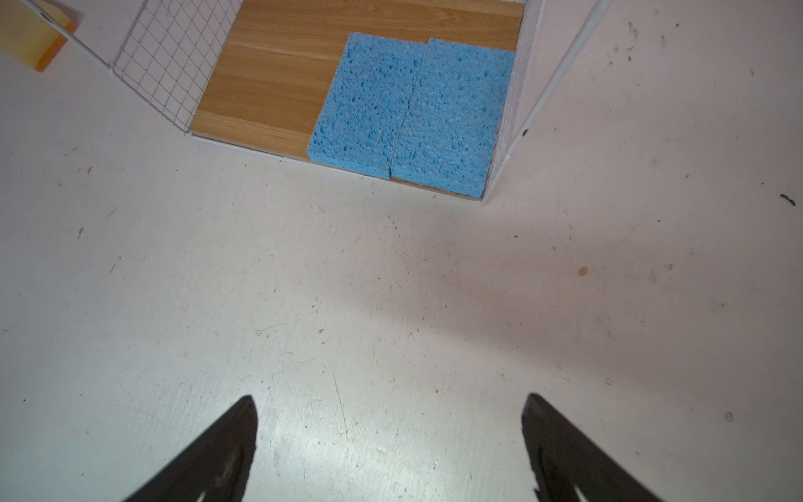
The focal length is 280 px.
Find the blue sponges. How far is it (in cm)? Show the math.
Location: (364, 103)
Opposite edges: (346, 169), (385, 38)
Size in pixels = √((385 - 346)² + (169 - 38)²) = 137 px
Physical size ≈ 12.2 cm
Distance from the camera = focal length × physical size / size in pixels = 280 × 12.2 / 137 = 24.9 cm
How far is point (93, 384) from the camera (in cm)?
25.0
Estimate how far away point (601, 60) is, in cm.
26.1
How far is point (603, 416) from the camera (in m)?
0.203
